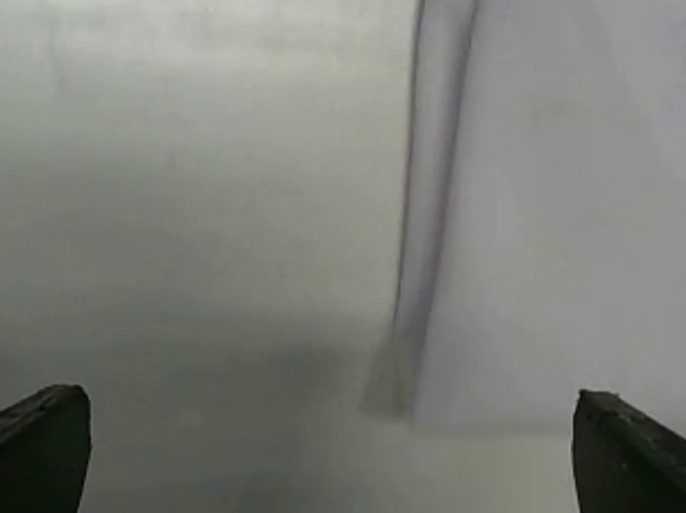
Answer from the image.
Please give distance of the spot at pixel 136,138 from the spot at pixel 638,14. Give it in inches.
I'd say 5.3 in.
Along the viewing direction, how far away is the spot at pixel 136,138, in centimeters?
I'd estimate 20.5 cm.
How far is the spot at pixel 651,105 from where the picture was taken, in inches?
It's 9.3 in away.
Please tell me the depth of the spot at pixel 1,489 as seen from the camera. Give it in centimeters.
It's about 11.4 cm away.
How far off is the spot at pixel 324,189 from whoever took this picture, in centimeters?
It's 21.9 cm away.
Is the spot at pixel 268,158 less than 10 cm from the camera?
no
